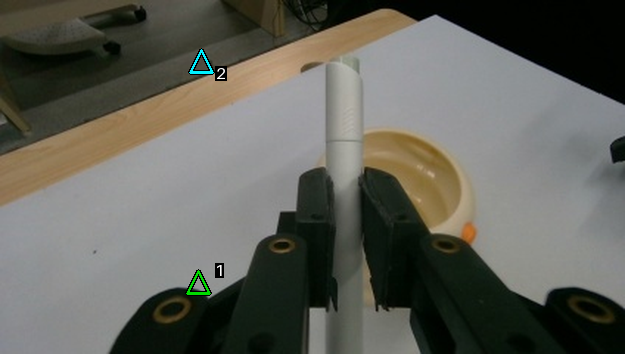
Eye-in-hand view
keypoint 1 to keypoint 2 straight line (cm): 151.2
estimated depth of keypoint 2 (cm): 154.0
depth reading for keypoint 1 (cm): 24.8
